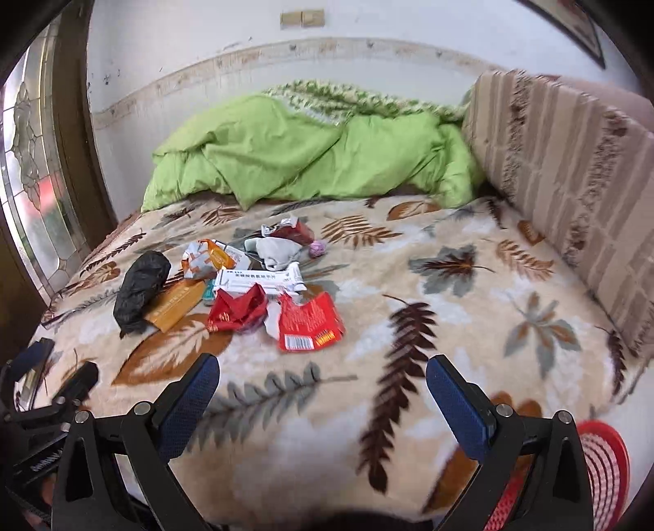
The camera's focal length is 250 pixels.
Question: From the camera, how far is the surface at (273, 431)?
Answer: 19.5 centimetres

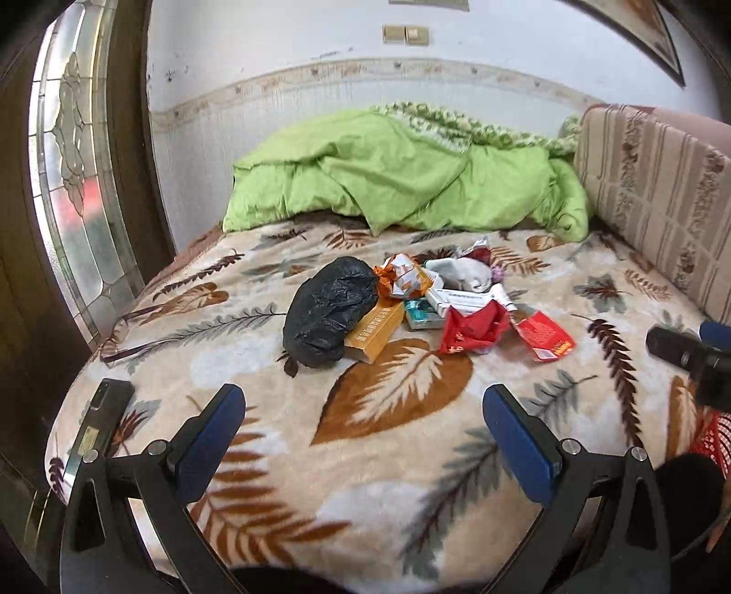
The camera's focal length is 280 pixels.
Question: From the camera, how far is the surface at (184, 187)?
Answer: 92.8 centimetres

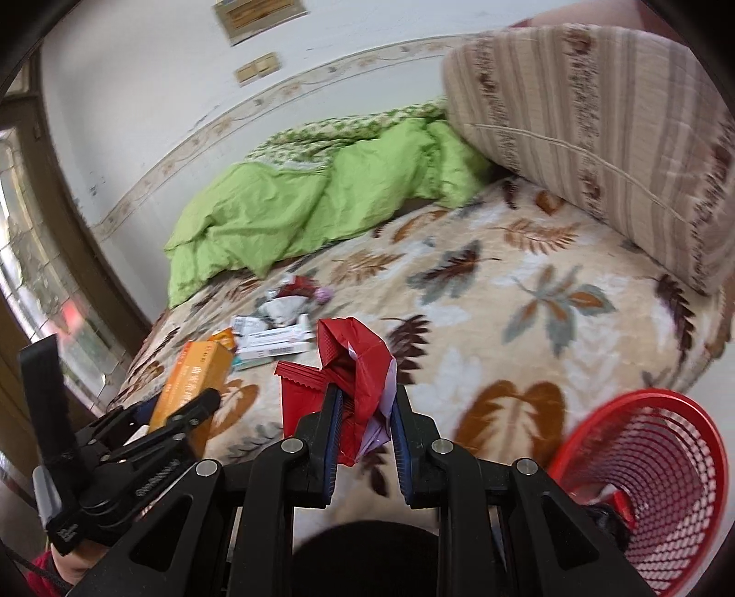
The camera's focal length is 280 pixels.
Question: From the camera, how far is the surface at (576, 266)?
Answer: 31.6 centimetres

